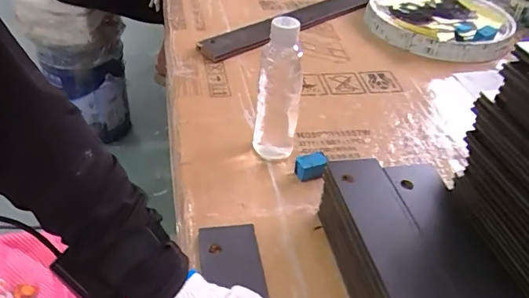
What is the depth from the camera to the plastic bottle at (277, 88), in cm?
56.0
